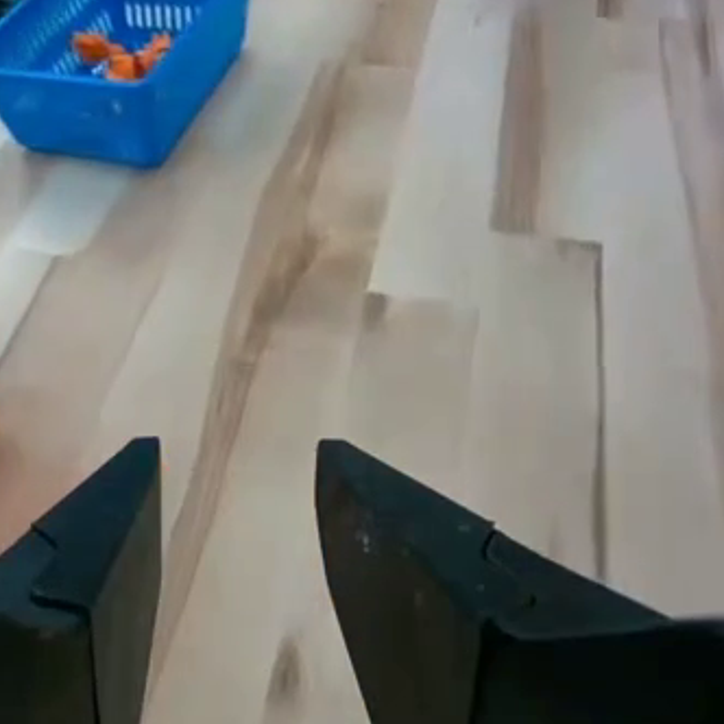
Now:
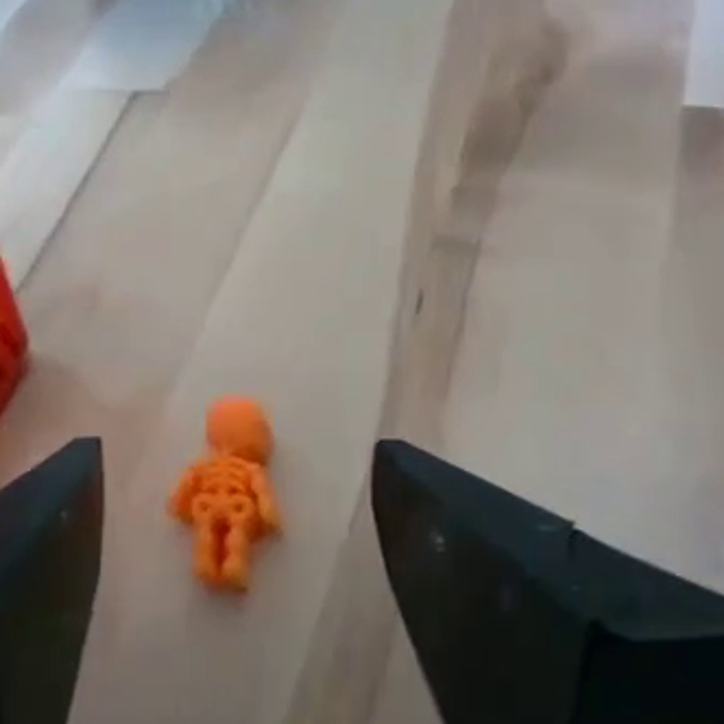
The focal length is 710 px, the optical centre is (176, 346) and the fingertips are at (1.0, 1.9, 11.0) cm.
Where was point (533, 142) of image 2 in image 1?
[290, 308]
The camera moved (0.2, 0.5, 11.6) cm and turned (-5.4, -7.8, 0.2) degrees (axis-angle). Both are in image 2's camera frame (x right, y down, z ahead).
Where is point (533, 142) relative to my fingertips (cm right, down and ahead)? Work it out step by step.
Same point in image 1: (290, 308)
Lens distortion: small
Corrected for the turn = (290, 308) rotated by (5.4, 7.8, -0.2) degrees = (393, 237)
Disparity in x = 393 - 533 = -140 px
Pixels from centre = 393 - 176 = 217 px
Depth = (focal length × move right - pixels from centre × move ahead) / disparity = (710 × 0.2 - 217 × 11.6) / (-140) = (142 - 2517.2) / (-140) = -2375.2 / (-140) = 17.0 cm
Right of the camera = (x - centre x) × depth / focal length = (533 - 176) × 17.0 / 710 = 8.5 cm
Down from the camera = (y - centre y) × depth / focal length = (142 - 346) × 17.0 / 710 = -4.9 cm
Offset = (right, down, depth) - fingertips = (8.5, -4.9, 17.0) - (1.0, 1.9, 11.0) = (7.5, -6.8, 6.0) cm
Between the fingers? no
